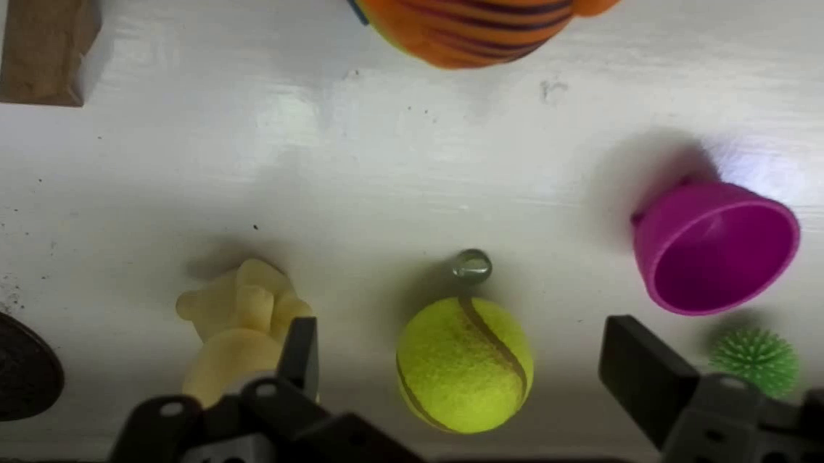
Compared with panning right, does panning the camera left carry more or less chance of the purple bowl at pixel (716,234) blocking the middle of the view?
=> less
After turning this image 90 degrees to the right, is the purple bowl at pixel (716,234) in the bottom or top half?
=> bottom
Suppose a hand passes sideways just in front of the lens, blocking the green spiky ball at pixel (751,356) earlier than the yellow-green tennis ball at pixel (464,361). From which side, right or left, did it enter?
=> right
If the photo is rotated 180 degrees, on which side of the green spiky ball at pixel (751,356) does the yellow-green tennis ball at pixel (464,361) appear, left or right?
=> right
